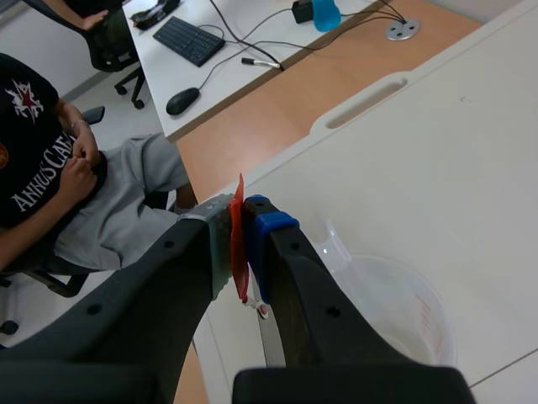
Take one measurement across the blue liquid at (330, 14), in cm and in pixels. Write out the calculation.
True span ≈ 6.7 cm
Edge pixels: (314, 16), (340, 14)
Span in pixels = √((340 − 314)² + (16 − 14)²) = 26 px
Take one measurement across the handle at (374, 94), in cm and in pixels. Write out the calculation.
True span ≈ 13.4 cm
Edge pixels: (311, 134), (410, 72)
Span in pixels = √((410 − 311)² + (134 − 72)²) = 117 px
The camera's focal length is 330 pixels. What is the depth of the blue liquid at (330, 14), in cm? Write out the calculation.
Depth = focal length × true span / span in pixels = 330 × 6.7 / 26 = 85.0 cm
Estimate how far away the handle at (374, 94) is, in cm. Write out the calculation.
Depth = focal length × true span / span in pixels = 330 × 13.4 / 117 = 37.8 cm
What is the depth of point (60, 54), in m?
2.78
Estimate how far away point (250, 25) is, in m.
1.01
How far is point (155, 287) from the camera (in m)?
0.07
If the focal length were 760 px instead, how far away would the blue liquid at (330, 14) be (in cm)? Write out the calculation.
Depth = focal length × true span / span in pixels = 760 × 6.7 / 26 = 195.8 cm
